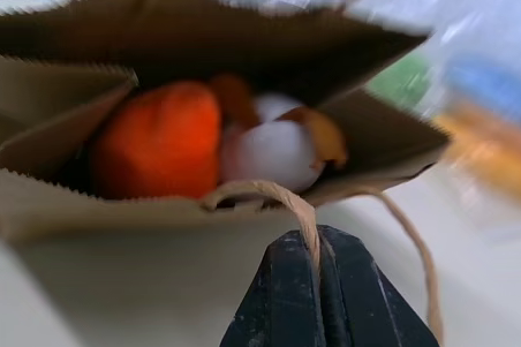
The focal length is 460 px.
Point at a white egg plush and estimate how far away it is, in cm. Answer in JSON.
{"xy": [276, 152], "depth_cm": 23.4}
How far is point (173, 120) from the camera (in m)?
0.206
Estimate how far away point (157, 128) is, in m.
0.204
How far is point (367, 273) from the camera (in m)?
0.074
